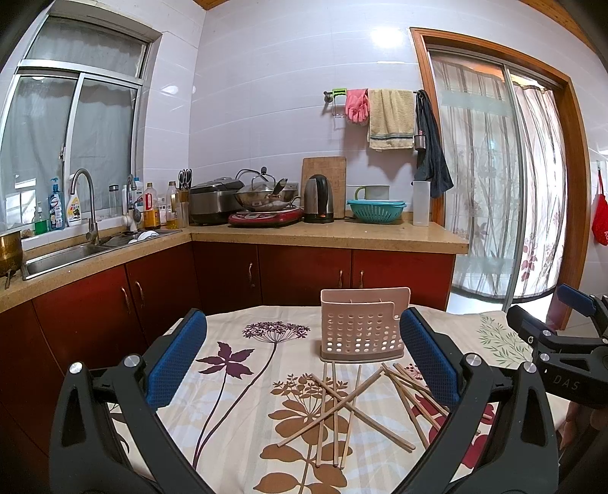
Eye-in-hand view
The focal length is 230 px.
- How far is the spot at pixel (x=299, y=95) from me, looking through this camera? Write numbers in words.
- one hundred twenty-four centimetres
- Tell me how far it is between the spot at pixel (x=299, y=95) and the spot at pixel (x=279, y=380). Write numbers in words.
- one hundred forty-six centimetres
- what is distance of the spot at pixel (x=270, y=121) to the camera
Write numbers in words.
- one hundred thirty-four centimetres
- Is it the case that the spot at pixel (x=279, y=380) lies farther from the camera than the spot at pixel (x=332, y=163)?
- nope
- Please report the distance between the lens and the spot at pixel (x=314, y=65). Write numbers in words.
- one hundred sixteen centimetres
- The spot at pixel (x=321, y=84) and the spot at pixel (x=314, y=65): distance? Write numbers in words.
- seventeen centimetres
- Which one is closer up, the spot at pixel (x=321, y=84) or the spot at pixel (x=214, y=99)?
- the spot at pixel (x=321, y=84)
